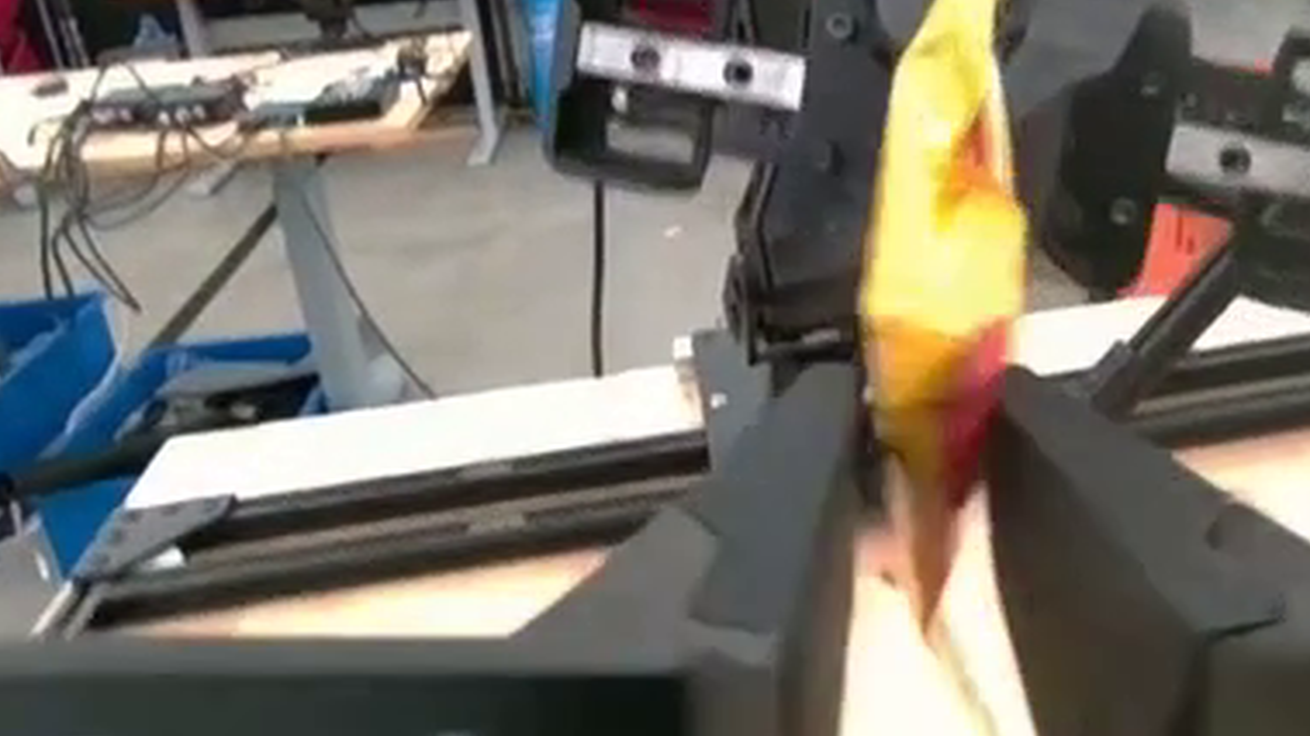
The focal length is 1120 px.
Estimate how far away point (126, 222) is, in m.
3.46
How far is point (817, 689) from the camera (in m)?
0.07
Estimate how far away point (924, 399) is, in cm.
9.8
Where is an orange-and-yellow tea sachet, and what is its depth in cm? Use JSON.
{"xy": [941, 219], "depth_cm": 9.6}
